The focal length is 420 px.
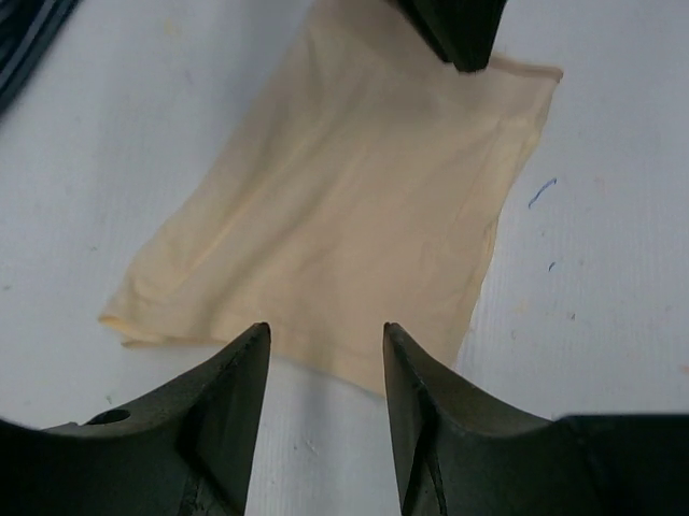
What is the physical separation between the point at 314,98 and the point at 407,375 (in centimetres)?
21.1

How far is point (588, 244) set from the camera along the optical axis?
0.250 m

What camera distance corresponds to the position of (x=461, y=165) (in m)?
0.256

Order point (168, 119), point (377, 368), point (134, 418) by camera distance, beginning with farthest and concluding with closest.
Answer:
point (168, 119) → point (377, 368) → point (134, 418)

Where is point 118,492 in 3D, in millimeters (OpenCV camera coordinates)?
(-30, 30, 53)

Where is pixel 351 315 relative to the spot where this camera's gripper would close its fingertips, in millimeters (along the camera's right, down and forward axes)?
(8, 7, 96)

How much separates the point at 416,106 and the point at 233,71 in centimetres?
11.8

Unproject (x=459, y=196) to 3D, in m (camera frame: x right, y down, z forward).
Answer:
(0.065, -0.040, 0.254)

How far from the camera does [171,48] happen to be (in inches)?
10.48

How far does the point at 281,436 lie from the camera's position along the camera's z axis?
9.23 inches

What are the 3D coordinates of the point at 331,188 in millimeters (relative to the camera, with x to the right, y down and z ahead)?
(-12, -44, 254)

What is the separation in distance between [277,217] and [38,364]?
16.2 centimetres

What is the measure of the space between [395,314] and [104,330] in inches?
6.68

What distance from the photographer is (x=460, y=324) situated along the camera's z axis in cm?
24.3

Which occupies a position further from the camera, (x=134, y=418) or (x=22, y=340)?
(x=22, y=340)

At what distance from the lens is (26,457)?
0.039 metres

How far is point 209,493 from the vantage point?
81 millimetres

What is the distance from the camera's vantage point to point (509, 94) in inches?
10.35

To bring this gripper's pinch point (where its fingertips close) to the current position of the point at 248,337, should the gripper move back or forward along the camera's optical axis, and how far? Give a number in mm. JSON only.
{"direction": "back", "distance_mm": 21}

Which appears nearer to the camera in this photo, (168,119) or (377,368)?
(377,368)

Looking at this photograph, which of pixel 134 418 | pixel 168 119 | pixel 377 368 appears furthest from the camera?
pixel 168 119

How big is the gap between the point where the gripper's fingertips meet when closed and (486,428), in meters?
0.090

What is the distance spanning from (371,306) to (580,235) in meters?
0.133

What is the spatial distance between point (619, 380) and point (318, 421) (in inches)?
6.88

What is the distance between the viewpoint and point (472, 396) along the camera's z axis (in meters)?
0.085

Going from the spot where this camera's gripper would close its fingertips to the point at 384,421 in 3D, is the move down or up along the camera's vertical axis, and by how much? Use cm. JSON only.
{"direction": "down", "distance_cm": 6.6}
